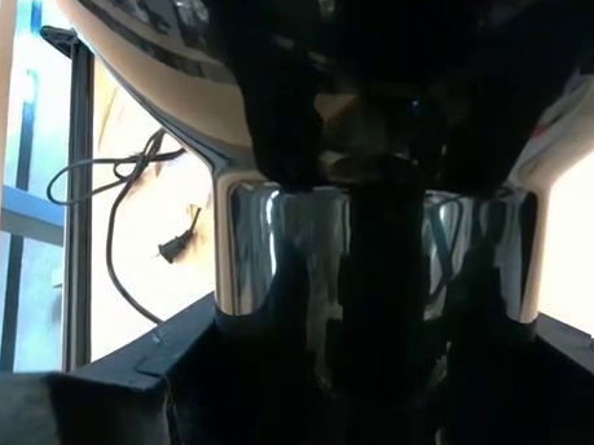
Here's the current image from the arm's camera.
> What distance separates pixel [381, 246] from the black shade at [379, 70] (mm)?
About 25 millimeters
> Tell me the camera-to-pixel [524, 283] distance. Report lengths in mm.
About 68 millimeters
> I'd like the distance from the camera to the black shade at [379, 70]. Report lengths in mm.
About 51 millimeters
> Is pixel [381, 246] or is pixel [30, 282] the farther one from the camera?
Pixel [30, 282]
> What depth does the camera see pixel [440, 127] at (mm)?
About 56 millimeters
